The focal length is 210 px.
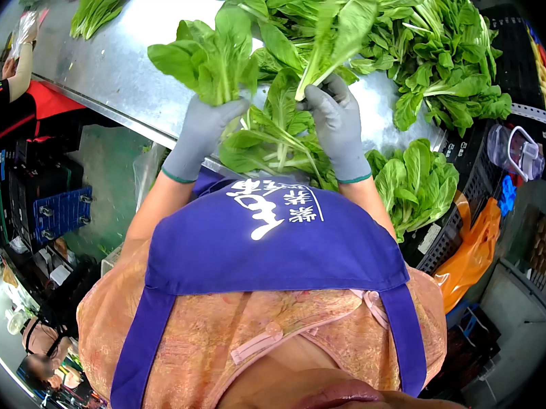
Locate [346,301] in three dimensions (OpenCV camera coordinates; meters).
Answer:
(0.063, 0.081, 0.155)

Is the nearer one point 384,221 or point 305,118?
point 384,221

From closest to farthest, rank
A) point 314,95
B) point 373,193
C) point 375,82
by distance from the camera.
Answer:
point 314,95 < point 373,193 < point 375,82

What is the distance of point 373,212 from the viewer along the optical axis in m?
0.318

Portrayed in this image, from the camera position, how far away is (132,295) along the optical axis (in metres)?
0.142

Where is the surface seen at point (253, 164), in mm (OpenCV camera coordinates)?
(-41, -86, 443)

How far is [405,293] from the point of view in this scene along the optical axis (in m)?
0.154

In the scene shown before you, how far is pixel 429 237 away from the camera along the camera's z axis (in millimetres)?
394

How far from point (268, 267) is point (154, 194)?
232mm

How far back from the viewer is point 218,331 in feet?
0.439

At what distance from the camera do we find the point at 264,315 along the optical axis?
0.145 meters

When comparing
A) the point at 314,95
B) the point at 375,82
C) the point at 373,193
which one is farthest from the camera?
the point at 375,82

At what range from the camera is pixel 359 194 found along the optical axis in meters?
0.311

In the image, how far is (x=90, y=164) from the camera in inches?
48.29

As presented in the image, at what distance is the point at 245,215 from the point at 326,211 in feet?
0.298

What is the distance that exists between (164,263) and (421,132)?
624 millimetres

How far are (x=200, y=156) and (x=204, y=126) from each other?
0.159 feet

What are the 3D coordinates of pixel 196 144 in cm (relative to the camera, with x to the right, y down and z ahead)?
(-10.4, -8.2, 26.7)

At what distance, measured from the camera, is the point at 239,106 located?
0.915 feet

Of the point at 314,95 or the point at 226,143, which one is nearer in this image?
the point at 314,95

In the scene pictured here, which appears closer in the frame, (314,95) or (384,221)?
(314,95)

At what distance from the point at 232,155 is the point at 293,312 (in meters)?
0.364

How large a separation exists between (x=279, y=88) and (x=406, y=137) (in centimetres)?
34.4
